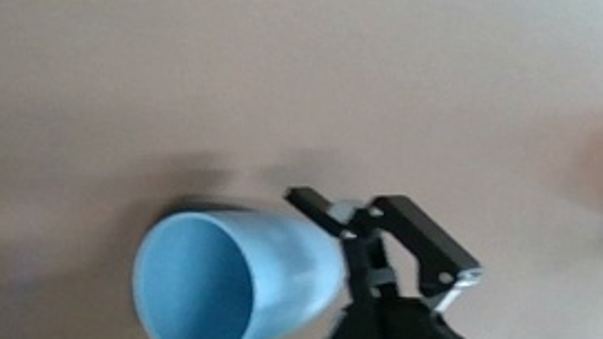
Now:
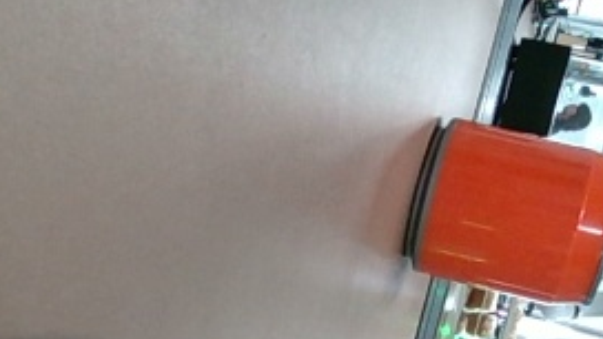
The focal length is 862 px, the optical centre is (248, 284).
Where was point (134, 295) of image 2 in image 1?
[328, 184]
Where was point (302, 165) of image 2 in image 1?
[477, 128]
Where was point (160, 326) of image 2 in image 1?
hidden
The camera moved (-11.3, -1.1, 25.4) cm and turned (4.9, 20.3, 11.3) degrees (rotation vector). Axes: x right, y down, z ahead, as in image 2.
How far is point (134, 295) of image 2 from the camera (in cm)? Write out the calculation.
Same point in image 1: (328, 184)
Lens distortion: small
Without the rotation = (328, 184) rotated by (-4.9, -20.3, -11.3) degrees = (5, 273)
Disparity in x = 5 - 134 = -129 px
Pixels from centre = 5 - 248 = -243 px
Depth = (focal length * move right - pixels from centre * move ahead) / disparity = (862 * (-11.3) - (-243) * 25.4) / (-129) = (-9740.6 - (-6172.2)) / (-129) = -3568.4 / (-129) = 27.7 cm
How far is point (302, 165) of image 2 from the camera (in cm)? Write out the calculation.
Same point in image 1: (477, 128)
Lens distortion: small
Without the rotation = (477, 128) rotated by (-4.9, -20.3, -11.3) degrees = (141, 196)
Disparity in x = 141 - 302 = -161 px
Pixels from centre = 141 - 248 = -107 px
Depth = (focal length * move right - pixels from centre * move ahead) / disparity = (862 * (-11.3) - (-107) * 25.4) / (-161) = (-9740.6 - (-2717.8)) / (-161) = -7022.8 / (-161) = 43.6 cm
